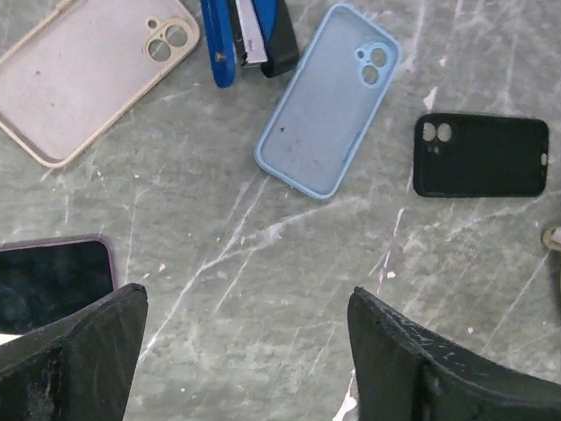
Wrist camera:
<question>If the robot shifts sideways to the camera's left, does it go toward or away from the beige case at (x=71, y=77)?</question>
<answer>toward</answer>
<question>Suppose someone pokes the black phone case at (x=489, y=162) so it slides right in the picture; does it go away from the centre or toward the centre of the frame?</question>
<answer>away from the centre</answer>
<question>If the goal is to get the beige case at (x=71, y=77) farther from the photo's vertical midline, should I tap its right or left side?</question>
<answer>right</answer>
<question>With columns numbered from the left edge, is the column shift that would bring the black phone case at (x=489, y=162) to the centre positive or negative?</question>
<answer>negative</answer>
